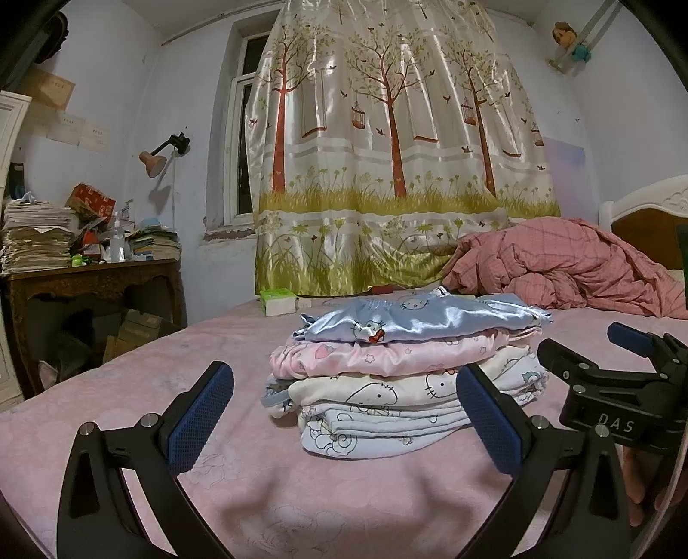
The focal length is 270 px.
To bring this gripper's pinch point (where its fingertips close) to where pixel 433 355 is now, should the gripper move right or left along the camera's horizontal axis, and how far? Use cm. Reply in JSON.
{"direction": "right", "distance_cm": 8.0}

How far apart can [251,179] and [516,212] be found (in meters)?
1.196

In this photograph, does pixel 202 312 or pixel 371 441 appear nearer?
pixel 371 441

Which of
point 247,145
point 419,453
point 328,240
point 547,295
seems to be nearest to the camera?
point 419,453

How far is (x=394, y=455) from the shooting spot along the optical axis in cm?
19.9

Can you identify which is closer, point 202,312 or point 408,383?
point 408,383

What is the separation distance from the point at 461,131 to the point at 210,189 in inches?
47.80

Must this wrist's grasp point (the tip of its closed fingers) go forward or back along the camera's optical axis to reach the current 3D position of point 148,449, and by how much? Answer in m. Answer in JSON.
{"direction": "back", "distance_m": 0.082}

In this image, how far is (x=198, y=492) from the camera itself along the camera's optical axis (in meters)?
0.140

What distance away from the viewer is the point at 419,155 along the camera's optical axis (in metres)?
0.969

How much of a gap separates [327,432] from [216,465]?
0.359ft

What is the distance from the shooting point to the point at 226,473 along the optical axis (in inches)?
6.67

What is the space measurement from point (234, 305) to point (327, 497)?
44.52 inches

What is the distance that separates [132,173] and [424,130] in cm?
166.7

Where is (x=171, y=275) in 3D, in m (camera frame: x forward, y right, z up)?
(1.079, -0.824, 0.056)

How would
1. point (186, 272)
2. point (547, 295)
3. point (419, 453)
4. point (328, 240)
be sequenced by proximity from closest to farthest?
point (419, 453) → point (547, 295) → point (328, 240) → point (186, 272)

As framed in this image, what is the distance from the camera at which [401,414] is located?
0.693 ft

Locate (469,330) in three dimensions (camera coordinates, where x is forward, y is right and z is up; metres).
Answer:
(0.224, 0.118, -0.040)

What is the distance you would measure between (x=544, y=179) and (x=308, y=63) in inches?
49.35

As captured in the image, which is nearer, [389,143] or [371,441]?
[371,441]

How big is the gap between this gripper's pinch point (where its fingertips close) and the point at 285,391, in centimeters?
11.9

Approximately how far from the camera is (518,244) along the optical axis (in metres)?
0.701

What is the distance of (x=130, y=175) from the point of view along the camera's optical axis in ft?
3.717

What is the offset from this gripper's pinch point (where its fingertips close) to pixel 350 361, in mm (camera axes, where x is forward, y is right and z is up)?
(84, 7, -28)

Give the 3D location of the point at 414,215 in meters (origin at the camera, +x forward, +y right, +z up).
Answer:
(0.995, 0.287, 0.285)

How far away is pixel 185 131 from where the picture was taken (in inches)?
42.81

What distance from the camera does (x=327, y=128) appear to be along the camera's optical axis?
90.4 cm
